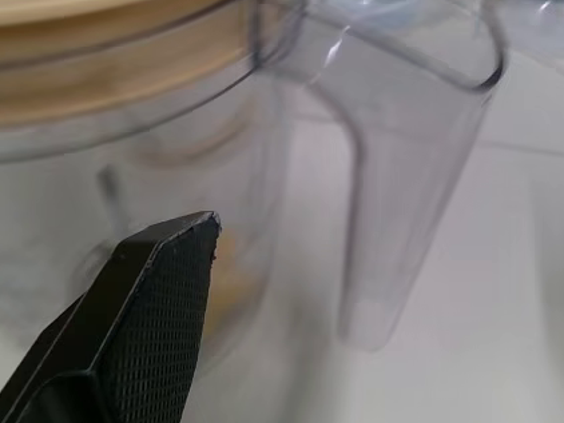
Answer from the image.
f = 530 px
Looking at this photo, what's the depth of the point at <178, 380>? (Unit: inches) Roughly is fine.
3 inches.

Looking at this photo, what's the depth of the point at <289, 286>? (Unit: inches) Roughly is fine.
10 inches.

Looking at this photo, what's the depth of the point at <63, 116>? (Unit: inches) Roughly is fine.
3 inches.

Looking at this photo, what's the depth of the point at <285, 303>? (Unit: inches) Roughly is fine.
10 inches.

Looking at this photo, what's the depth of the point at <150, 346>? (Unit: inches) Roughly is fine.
3 inches.

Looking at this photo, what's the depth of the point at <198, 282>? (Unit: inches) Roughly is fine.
4 inches.

